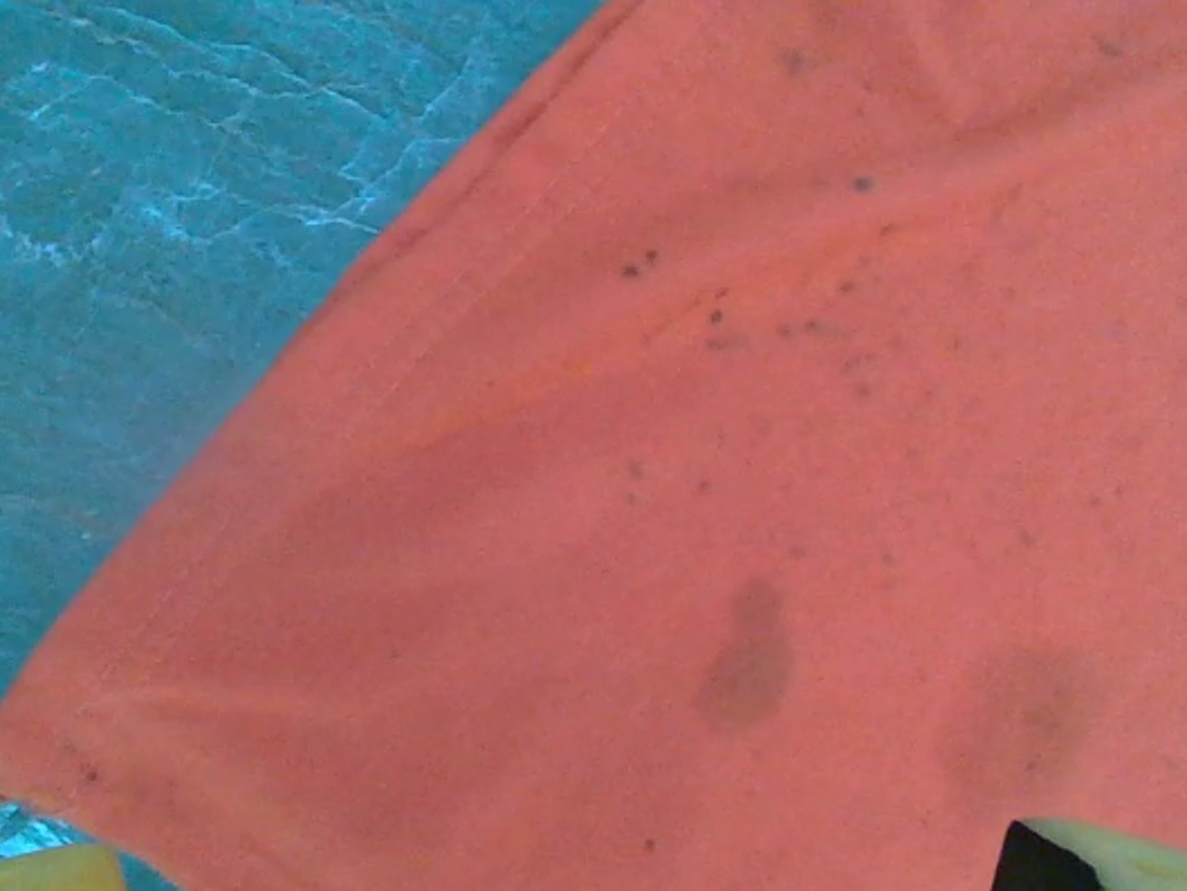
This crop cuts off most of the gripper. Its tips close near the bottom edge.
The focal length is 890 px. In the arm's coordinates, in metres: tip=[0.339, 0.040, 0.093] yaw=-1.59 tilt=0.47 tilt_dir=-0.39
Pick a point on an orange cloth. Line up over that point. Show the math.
Orange cloth: pixel (737, 517)
Going straight down, the gripper lands at: (485, 711)
Offset right in the image: about 0.052 m
Offset up in the image: about 0.038 m
Image right, in the arm's axes = (cos(yaw), sin(yaw)) = (cos(-1.59), sin(-1.59)) = (-0.019, -1.000)
Image up, in the arm's axes = (-sin(yaw), cos(yaw)) = (1.000, -0.019)
Move = offset right * image right + offset up * image up = 0.052 * (-0.019, -1.000) + 0.038 * (1.000, -0.019) = (0.037, -0.053) m
Target = tip + move = (0.339, 0.040) + (0.037, -0.053) = (0.376, -0.013) m
Length of the move = sqrt(0.037^2 + (-0.053)^2) = 0.065 m
Lined up before the move (within 0.02 m)? 0.065 >= 0.02, so no
